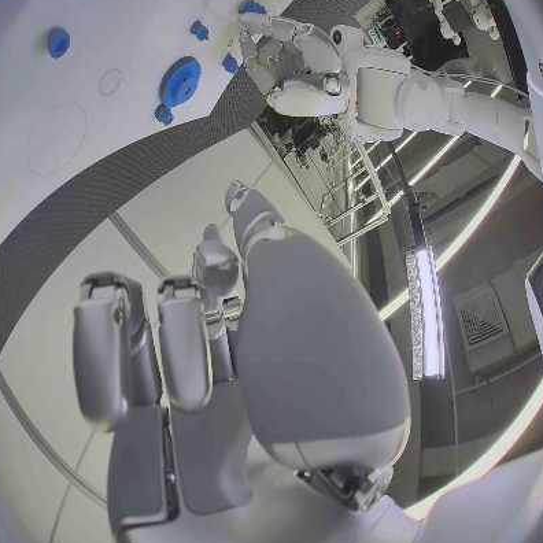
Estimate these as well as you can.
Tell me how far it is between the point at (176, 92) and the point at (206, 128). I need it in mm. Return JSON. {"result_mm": 241}
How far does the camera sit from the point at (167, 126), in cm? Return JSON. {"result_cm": 24.5}
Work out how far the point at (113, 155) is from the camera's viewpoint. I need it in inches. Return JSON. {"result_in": 6.9}
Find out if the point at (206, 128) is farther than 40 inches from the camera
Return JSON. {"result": false}
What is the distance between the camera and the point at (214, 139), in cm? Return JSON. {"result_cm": 49.8}
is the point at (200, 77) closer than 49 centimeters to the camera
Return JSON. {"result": true}
